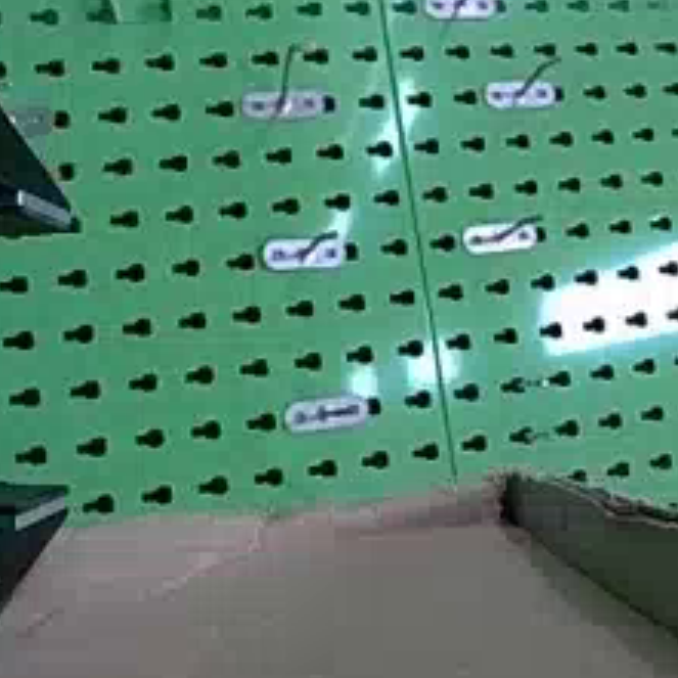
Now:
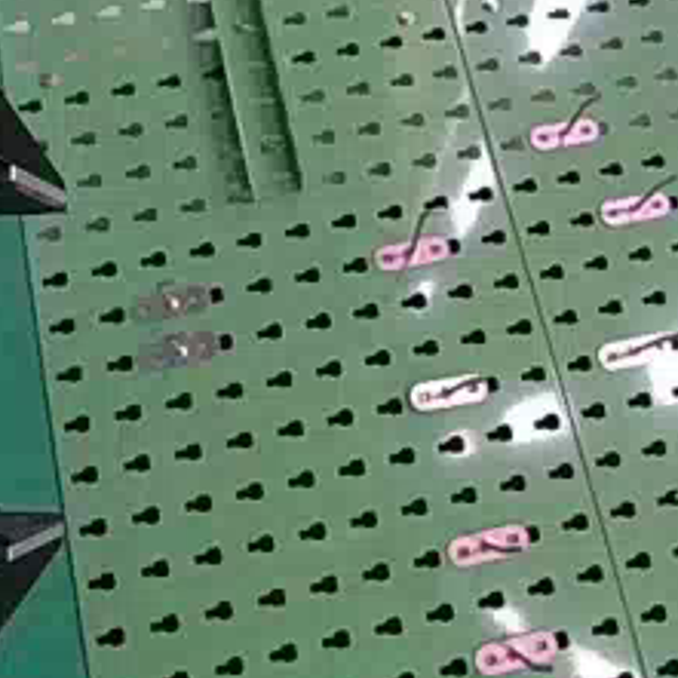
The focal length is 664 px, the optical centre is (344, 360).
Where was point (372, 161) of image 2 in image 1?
[253, 0]
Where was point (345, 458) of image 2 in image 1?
[187, 309]
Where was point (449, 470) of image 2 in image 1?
[296, 335]
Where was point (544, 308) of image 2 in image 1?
[415, 182]
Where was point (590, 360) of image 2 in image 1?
[454, 240]
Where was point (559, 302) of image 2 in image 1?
[431, 178]
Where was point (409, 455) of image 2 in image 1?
[255, 314]
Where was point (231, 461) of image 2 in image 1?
[60, 299]
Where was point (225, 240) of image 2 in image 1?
[79, 61]
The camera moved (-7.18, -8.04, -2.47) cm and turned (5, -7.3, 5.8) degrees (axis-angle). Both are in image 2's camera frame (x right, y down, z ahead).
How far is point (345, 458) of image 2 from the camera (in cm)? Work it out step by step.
Match in image 1: (187, 309)
Lens distortion: small
Without the rotation = (187, 309) rotated by (-5, 7.3, -5.8) degrees = (273, 379)
Shift in y = 379 − 458 = -79 px
Pixels from centre = 379 − 360 = 19 px
Depth = (focal length × move down − pixels from centre × move ahead) ÷ shift = (664 × (-8.04) − 19 × (-2.47)) ÷ (-79) = (-5338.56 − (-46.93)) ÷ (-79) = -5291.63 ÷ (-79) = 67.0 cm
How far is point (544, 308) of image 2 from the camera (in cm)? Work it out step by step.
Match in image 1: (415, 182)
Lens distortion: small
Without the rotation = (415, 182) rotated by (-5, 7.3, -5.8) degrees = (484, 229)
Shift in y = 229 − 308 = -79 px
Pixels from centre = 229 − 360 = -131 px
Depth = (focal length × move down − pixels from centre × move ahead) ÷ shift = (664 × (-8.04) − (-131) × (-2.47)) ÷ (-79) = (-5338.56 − 323.57) ÷ (-79) = -5662.13 ÷ (-79) = 71.7 cm
